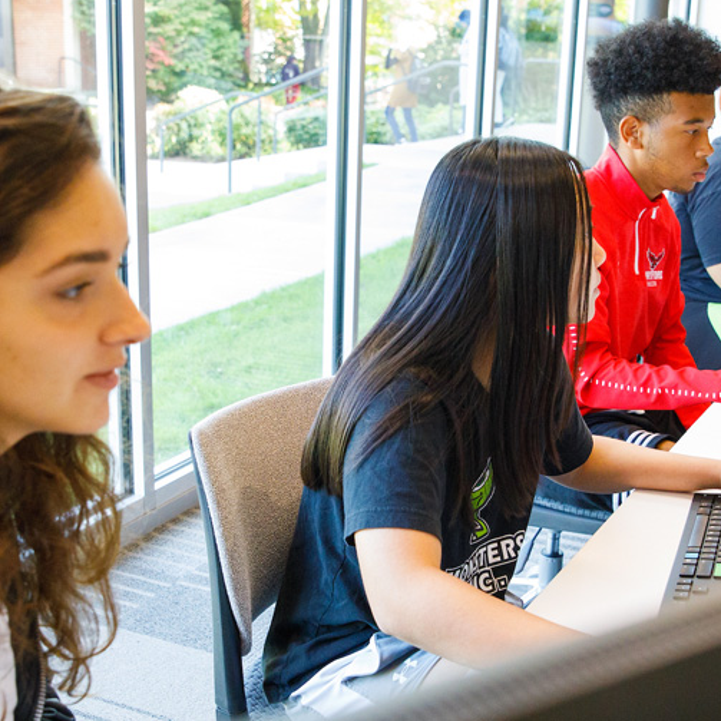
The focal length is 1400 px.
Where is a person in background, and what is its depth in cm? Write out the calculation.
Position in the image: (648, 250)
Opposite edges: (607, 512), (655, 23)
Size in pixels = √((655 − 607)² + (512 − 23)²) = 491 px
True size ≈ 89.9 cm
Distance = focal length × true size / size in pixels = 1400 × 89.9 / 491 = 256.3 cm
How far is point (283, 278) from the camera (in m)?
3.754
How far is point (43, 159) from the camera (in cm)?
117.9
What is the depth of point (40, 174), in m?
1.175
